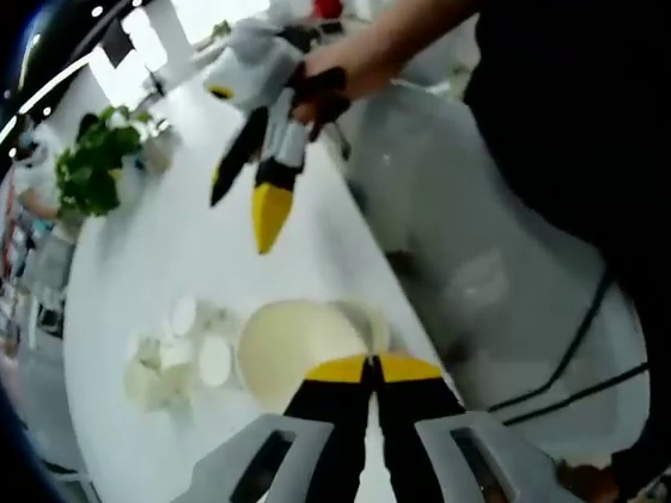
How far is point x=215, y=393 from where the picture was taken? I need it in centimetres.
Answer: 27.6 centimetres.
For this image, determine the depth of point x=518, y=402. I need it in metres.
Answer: 0.160 metres.
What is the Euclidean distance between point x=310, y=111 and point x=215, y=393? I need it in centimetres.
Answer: 34.9 centimetres.
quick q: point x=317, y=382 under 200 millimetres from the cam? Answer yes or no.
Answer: Yes.
